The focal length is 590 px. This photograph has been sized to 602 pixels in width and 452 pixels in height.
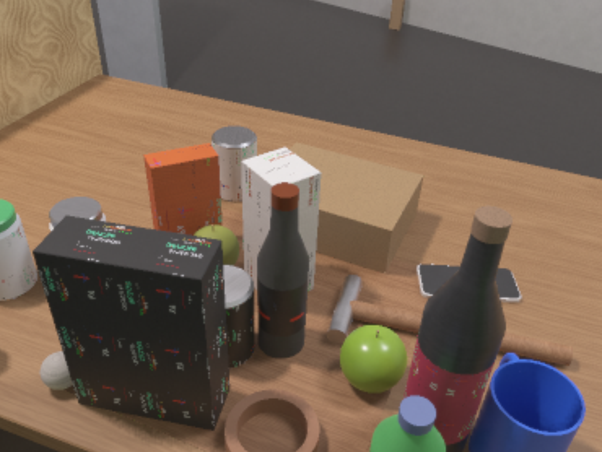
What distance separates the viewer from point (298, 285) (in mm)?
669

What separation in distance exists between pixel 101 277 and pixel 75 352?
0.404 feet

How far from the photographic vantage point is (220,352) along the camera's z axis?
62.1 cm

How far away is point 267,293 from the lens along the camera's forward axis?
2.214 feet

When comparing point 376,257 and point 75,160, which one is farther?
point 75,160

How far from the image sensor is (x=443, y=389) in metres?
0.550

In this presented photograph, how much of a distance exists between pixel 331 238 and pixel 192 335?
360 mm

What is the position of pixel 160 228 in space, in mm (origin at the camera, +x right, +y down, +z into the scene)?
(-198, 4, 837)

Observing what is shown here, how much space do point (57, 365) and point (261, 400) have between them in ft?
0.756

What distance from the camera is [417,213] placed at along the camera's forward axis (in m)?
1.003

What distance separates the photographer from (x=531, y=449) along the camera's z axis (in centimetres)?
55.3

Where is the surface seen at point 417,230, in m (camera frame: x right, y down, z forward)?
(0.192, 0.007, 0.965)

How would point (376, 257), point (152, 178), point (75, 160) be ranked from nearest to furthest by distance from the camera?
point (152, 178) < point (376, 257) < point (75, 160)

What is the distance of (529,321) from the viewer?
0.803 meters

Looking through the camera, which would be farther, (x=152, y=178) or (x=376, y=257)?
(x=376, y=257)

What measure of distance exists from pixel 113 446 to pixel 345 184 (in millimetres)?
494

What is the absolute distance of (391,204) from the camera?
0.877 meters

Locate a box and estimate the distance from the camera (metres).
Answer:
(139, 317), 0.562 metres
